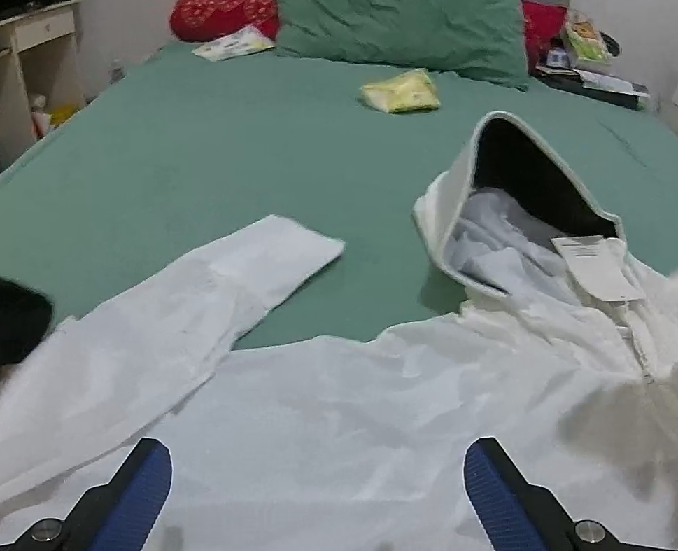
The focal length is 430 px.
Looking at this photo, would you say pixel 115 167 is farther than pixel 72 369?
Yes

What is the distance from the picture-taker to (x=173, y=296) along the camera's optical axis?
273 millimetres

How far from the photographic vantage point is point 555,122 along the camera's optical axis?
0.709 m

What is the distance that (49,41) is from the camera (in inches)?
45.63

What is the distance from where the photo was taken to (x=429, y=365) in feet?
0.813

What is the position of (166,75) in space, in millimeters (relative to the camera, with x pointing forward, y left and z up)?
(818, 364, 445)

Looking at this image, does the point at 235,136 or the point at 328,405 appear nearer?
the point at 328,405

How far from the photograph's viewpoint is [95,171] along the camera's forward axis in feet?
1.488

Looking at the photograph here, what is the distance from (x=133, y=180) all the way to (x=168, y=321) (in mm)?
253

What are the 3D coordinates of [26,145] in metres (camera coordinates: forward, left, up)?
(1.211, 1.113, 0.511)

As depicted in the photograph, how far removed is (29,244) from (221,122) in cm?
32.2

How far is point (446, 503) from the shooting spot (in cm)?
18.0

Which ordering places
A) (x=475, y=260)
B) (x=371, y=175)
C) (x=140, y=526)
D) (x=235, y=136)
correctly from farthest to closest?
(x=235, y=136), (x=371, y=175), (x=475, y=260), (x=140, y=526)

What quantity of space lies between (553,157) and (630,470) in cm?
24.3

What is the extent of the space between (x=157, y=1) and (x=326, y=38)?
946mm

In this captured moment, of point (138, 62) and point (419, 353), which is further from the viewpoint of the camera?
point (138, 62)

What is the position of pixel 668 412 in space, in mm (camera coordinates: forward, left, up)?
(222, -230, -85)

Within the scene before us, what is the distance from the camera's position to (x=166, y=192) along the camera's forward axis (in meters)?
0.410

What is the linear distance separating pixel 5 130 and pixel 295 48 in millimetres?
1125

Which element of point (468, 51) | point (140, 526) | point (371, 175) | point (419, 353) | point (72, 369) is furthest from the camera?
point (468, 51)

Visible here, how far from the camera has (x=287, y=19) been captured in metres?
0.990

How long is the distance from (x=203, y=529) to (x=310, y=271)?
19.2 centimetres

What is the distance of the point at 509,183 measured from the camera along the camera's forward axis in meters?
0.359
